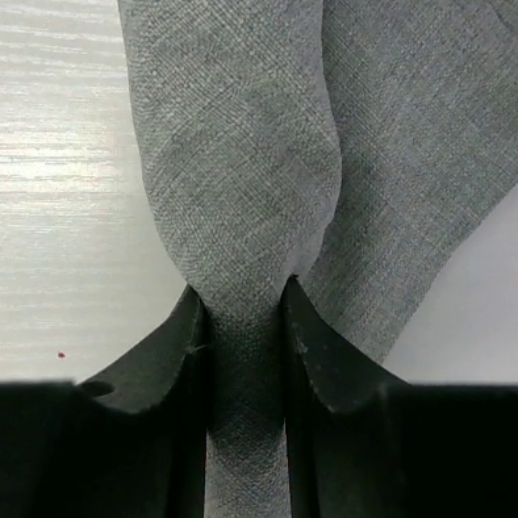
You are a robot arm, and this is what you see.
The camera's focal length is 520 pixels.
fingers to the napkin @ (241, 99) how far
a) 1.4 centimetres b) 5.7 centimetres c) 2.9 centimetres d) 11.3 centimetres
b
